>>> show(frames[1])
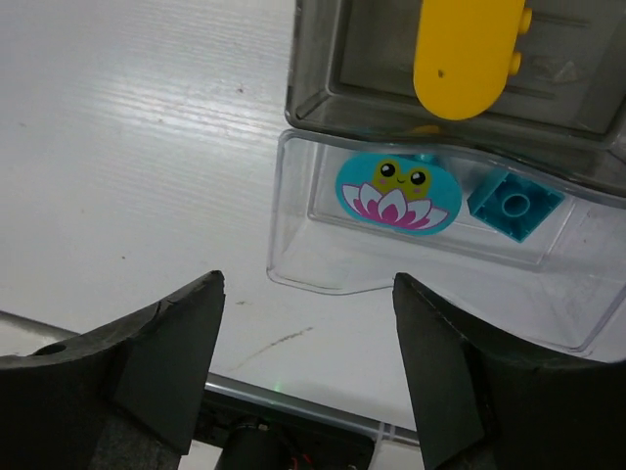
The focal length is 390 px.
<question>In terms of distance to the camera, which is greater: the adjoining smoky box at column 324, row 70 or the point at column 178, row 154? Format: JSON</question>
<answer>{"result": "point at column 178, row 154"}</answer>
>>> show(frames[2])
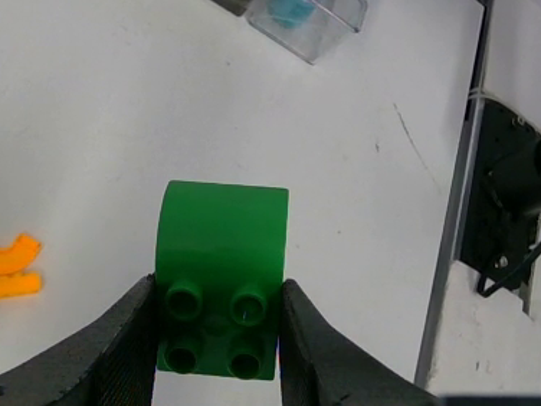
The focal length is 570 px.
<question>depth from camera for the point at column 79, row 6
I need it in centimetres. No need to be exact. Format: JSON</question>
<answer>{"result_cm": 42}</answer>
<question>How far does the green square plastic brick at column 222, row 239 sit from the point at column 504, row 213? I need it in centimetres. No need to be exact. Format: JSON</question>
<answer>{"result_cm": 49}</answer>
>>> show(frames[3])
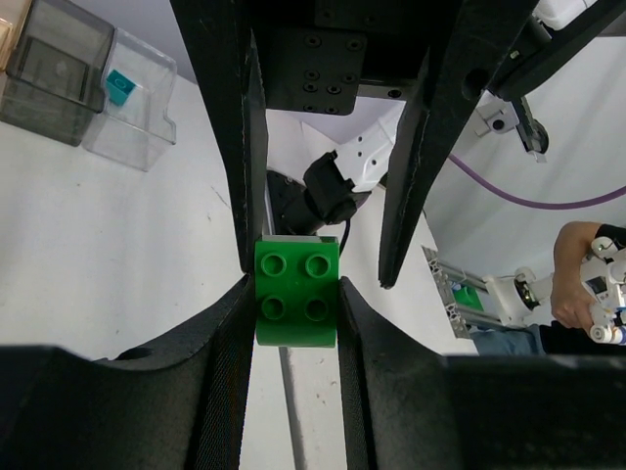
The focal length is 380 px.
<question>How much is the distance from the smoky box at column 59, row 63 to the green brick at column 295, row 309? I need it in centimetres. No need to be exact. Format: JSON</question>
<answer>{"result_cm": 49}</answer>
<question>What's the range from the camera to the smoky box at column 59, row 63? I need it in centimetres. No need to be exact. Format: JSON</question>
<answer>{"result_cm": 46}</answer>
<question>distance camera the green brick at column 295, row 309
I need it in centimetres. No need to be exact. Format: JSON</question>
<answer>{"result_cm": 14}</answer>
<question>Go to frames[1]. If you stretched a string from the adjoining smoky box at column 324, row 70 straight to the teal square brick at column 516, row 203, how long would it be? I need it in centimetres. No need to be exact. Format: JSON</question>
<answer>{"result_cm": 12}</answer>
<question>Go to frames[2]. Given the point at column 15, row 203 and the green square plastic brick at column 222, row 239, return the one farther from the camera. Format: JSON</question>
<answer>{"result": "point at column 15, row 203"}</answer>
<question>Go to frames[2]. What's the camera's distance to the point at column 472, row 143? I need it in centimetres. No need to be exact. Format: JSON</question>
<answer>{"result_cm": 58}</answer>
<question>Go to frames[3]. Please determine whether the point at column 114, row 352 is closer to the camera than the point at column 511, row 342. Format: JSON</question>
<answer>{"result": true}</answer>
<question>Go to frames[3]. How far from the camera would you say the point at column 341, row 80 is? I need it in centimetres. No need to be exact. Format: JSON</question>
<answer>{"result_cm": 15}</answer>
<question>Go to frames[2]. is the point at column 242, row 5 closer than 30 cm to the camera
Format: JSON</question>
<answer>{"result": false}</answer>
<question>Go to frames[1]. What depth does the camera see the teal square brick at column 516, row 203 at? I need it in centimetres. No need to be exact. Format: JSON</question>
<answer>{"result_cm": 20}</answer>
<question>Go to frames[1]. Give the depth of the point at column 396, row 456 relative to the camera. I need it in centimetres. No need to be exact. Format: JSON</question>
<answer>{"result_cm": 33}</answer>
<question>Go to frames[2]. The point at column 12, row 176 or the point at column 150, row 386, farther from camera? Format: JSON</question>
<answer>{"result": "point at column 12, row 176"}</answer>
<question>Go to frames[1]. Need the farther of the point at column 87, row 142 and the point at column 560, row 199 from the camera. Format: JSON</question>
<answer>{"result": "point at column 87, row 142"}</answer>
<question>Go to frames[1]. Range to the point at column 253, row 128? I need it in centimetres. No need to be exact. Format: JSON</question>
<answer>{"result_cm": 23}</answer>
